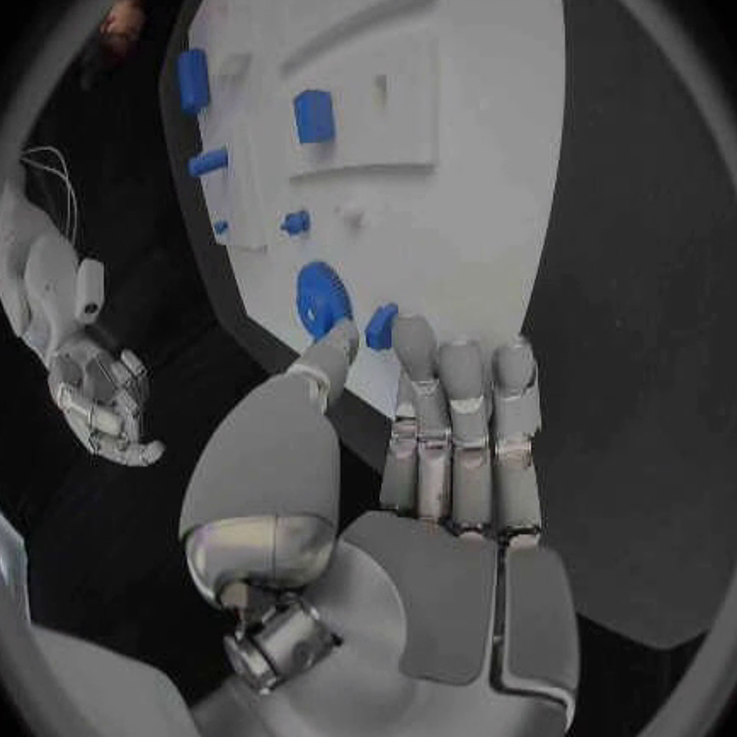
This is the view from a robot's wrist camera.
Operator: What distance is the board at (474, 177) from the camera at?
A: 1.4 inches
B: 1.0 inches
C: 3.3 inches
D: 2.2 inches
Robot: C: 3.3 inches
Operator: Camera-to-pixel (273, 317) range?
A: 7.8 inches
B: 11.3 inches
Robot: B: 11.3 inches
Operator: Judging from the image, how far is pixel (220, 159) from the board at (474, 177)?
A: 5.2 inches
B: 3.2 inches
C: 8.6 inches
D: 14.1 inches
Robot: C: 8.6 inches
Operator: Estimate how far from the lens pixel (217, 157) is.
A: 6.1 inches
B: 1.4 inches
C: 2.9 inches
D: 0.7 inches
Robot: A: 6.1 inches
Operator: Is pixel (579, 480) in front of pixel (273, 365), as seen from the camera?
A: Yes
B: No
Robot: A: Yes
